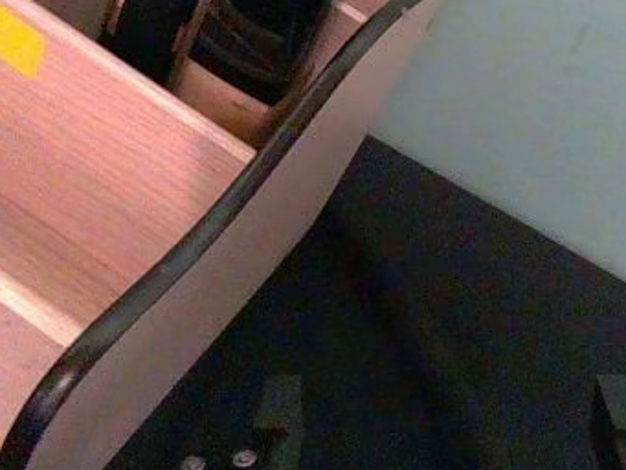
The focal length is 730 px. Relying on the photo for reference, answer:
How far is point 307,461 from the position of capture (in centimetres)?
25.3

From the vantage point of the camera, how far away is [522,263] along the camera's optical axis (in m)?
0.378

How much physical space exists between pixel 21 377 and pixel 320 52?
116 mm

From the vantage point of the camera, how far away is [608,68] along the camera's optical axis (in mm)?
346

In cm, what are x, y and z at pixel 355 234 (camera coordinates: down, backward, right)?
(-0.1, -33.7, 2.0)

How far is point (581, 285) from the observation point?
0.388m

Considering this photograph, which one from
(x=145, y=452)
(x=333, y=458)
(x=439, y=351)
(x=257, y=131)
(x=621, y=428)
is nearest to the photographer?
(x=621, y=428)

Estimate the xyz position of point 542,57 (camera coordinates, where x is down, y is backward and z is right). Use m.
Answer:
(-0.091, -0.354, 0.118)

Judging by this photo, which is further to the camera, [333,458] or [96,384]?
[333,458]

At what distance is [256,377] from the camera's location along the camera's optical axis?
26.6 centimetres

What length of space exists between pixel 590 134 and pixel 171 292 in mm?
284

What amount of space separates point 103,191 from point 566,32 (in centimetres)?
24.7

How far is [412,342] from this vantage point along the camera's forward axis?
1.011 feet

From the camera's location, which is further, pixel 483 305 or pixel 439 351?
pixel 483 305

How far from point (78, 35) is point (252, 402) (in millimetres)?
135

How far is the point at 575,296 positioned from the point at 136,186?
0.266m

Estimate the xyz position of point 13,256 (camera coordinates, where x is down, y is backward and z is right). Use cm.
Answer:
(0.5, -21.0, -8.0)

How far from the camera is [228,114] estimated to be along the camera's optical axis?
19.9 centimetres

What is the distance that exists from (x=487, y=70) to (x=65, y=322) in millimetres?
282

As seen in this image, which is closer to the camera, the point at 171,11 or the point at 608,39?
the point at 171,11

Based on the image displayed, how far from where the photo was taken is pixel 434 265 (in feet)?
1.139

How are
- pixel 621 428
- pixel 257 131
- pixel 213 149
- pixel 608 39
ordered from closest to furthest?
pixel 621 428 → pixel 213 149 → pixel 257 131 → pixel 608 39

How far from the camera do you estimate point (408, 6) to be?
0.197m
